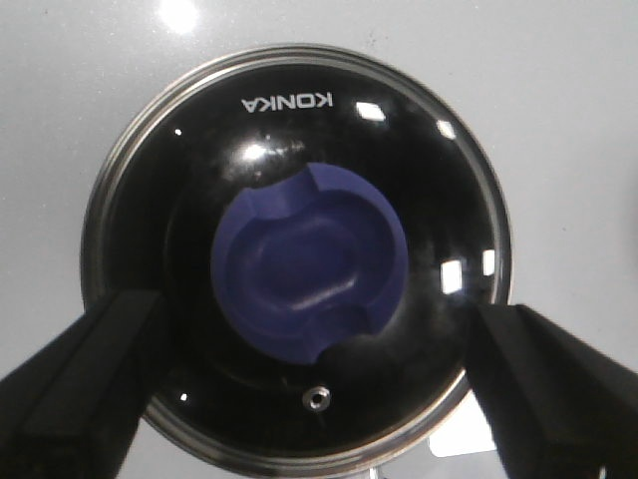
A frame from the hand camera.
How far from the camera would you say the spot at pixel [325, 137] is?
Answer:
~19.1 cm
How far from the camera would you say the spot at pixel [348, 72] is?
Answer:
~19.9 cm
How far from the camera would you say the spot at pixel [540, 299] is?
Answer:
~29.3 cm
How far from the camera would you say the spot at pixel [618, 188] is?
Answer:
~30.2 cm
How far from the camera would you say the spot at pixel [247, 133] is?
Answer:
~18.8 cm
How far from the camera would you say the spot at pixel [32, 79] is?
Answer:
~28.1 cm
